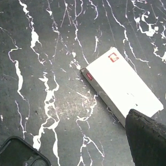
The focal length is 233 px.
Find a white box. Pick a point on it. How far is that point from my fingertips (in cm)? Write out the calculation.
Where the fingertips would meet: pixel (55, 113), depth ≈ 14.9 cm
White box: pixel (121, 87), depth ≈ 32.3 cm
Forward = object depth - fingertip depth = 32.3 - 14.9 = 17.4 cm
Right of the fingertips ≈ 8.9 cm
Down from the fingertips ≈ -1.7 cm
Total distance = √(forward² + right² + down²) = √(17.4² + 8.9² + (-1.7)²) = 19.6 cm
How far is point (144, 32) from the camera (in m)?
0.38
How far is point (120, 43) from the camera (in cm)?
37.5
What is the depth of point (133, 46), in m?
0.37
